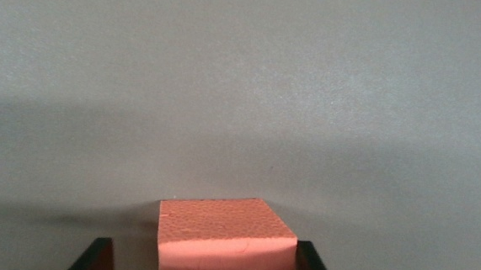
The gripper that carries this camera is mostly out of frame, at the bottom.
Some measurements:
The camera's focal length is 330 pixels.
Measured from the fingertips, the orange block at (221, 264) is 3cm away.
